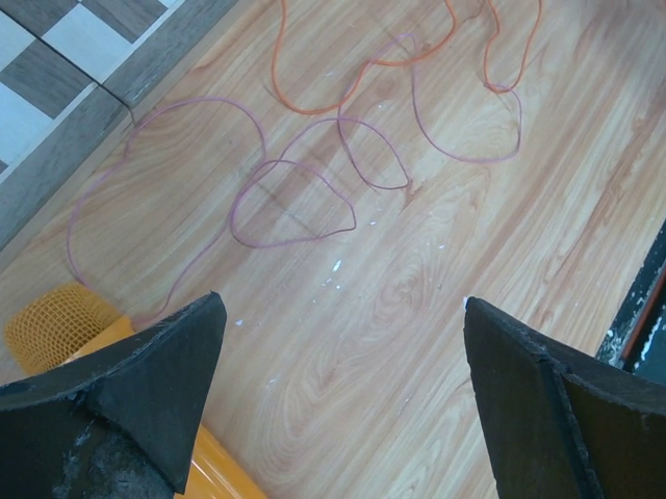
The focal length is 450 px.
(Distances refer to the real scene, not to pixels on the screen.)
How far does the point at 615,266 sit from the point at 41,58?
42.0 cm

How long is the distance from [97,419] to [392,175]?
0.855 ft

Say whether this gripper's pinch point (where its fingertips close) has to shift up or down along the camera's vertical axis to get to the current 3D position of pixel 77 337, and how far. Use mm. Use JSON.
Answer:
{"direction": "down", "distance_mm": 20}

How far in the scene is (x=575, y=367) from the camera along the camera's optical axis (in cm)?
8.8

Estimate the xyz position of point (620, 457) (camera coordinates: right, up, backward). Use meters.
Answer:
(0.042, -0.031, -0.064)

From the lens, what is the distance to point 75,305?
204mm

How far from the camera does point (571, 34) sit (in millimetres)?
380

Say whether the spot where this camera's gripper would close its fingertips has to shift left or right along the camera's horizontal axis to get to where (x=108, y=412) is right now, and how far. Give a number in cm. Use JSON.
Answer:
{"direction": "left", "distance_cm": 4.1}

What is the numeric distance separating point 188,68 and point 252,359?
176 mm

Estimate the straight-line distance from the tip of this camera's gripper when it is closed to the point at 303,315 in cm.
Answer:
13.3

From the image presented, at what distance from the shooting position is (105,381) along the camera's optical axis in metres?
0.079

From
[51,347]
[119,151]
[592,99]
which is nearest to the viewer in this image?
[51,347]

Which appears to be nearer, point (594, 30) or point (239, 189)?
point (239, 189)

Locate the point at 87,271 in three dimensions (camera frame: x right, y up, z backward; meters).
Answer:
(-0.131, -0.012, -0.244)

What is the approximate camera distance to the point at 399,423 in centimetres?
29.0

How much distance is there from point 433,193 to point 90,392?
0.275 m

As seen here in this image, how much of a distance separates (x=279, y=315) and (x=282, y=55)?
0.548 feet

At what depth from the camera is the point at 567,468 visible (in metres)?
0.080

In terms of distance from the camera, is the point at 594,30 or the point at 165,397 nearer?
the point at 165,397

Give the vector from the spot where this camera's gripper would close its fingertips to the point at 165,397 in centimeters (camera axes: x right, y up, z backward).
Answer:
(-4.1, -1.5, 4.7)

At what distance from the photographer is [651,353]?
0.367 m

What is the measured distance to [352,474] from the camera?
277mm

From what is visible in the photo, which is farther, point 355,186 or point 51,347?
point 355,186

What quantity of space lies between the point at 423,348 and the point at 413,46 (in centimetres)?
21.7

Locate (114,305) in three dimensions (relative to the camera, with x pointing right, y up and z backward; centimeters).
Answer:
(-11.8, -3.0, -24.6)

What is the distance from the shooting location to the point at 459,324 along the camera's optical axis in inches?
12.31

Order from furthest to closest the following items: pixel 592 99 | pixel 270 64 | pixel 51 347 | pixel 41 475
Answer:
pixel 592 99 → pixel 270 64 → pixel 51 347 → pixel 41 475
